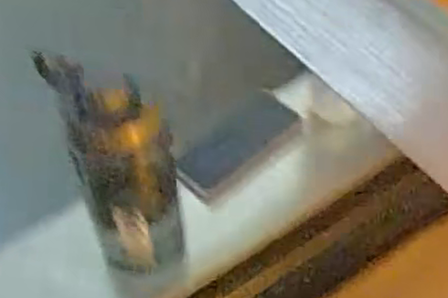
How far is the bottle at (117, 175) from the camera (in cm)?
61.0
